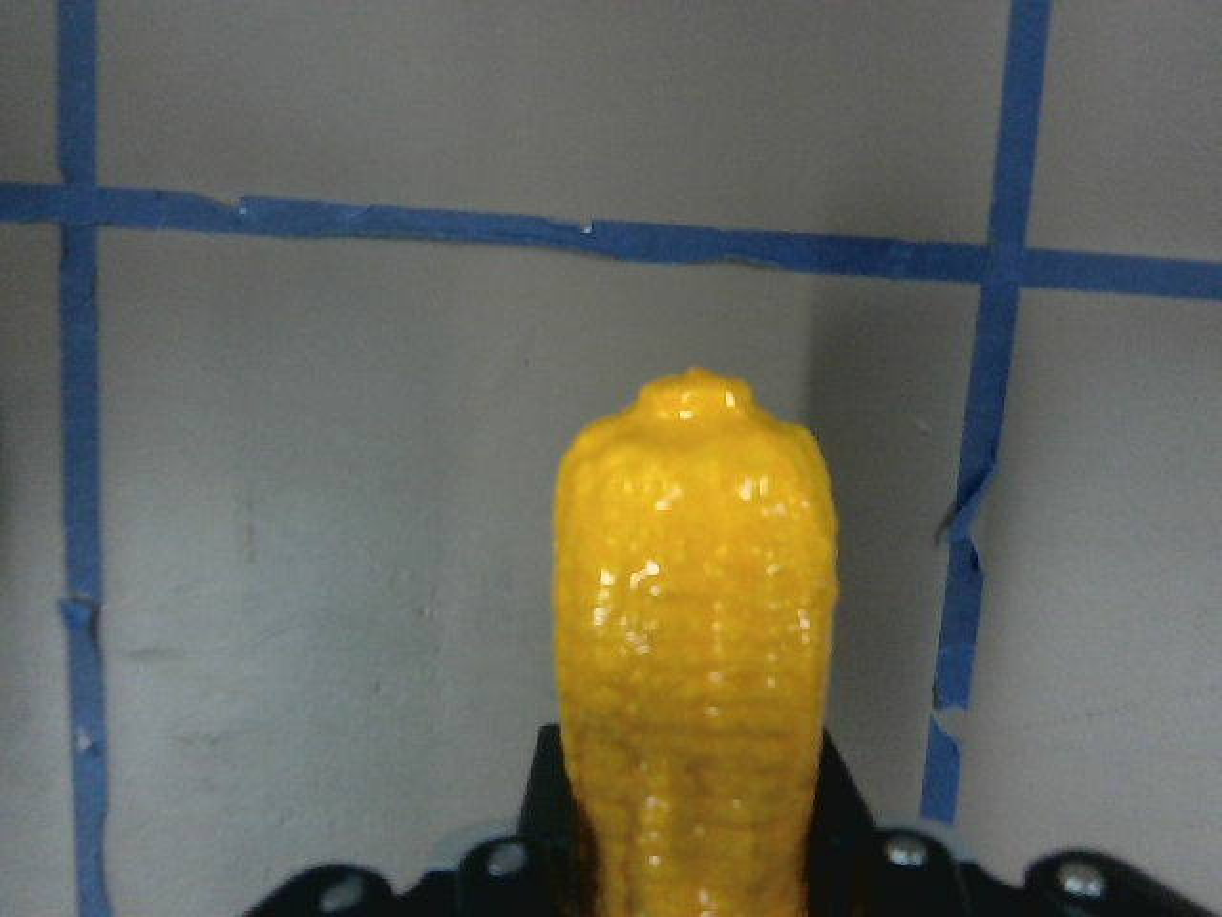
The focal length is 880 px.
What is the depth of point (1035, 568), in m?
0.240
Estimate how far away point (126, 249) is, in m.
0.230
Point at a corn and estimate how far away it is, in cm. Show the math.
Pixel: (697, 633)
Opposite edges: (554, 642), (831, 642)
Size in pixels = 831 - 554 = 277 px
Actual size ≈ 4.1 cm
Distance = focal length * actual size / size in pixels = 880 * 4.1 / 277 = 13.0 cm
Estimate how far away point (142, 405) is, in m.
0.235
